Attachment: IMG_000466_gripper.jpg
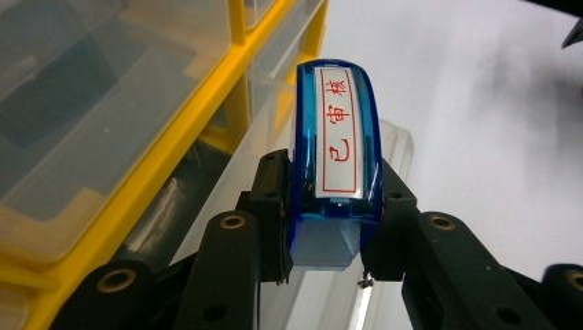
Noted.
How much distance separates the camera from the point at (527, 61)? roughly 34.8 cm
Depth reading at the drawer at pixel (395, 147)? roughly 14.5 cm
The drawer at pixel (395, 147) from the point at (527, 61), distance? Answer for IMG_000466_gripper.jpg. roughly 32.5 cm
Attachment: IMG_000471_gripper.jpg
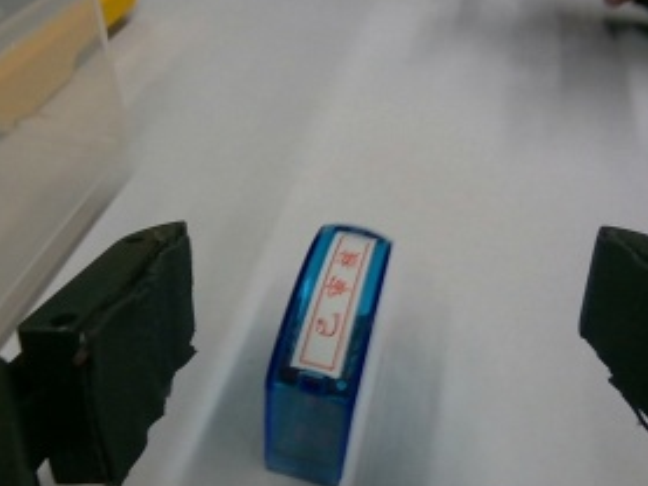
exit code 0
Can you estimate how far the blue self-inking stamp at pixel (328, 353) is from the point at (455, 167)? roughly 15.3 cm
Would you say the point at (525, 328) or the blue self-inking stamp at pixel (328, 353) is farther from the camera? the point at (525, 328)
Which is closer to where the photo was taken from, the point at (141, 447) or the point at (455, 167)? the point at (141, 447)
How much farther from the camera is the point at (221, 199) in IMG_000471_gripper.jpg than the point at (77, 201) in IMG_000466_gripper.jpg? 12.2 cm
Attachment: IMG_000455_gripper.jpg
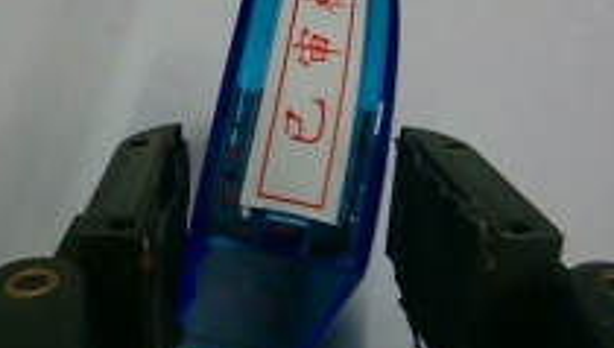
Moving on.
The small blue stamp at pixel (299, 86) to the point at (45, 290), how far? roughly 3.5 cm
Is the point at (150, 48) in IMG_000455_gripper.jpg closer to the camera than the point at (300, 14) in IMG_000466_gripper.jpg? yes
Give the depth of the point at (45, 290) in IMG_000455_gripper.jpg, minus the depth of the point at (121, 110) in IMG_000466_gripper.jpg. -2.9 cm
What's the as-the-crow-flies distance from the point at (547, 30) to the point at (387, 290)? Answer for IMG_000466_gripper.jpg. roughly 40.6 cm
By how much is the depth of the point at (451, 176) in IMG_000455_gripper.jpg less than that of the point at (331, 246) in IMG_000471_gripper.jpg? 3.8 cm
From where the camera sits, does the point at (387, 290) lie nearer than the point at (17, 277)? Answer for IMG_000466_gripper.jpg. no
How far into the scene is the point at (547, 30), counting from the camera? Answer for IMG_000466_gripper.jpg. roughly 38.0 cm
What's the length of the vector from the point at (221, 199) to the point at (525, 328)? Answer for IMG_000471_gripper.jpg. roughly 12.8 cm
